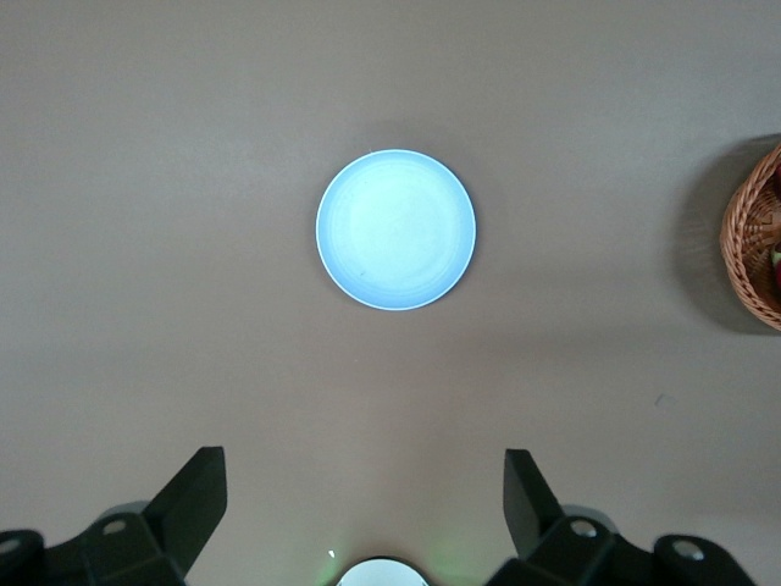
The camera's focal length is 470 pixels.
the light blue plate at [397, 231] width ... 7.8 inches
depth at the wicker basket at [752, 216] ... 22.2 inches
the wicker basket at [752, 216]–the light blue plate at [397, 231] distance ... 16.9 inches
camera depth of the light blue plate at [397, 231] ... 23.6 inches
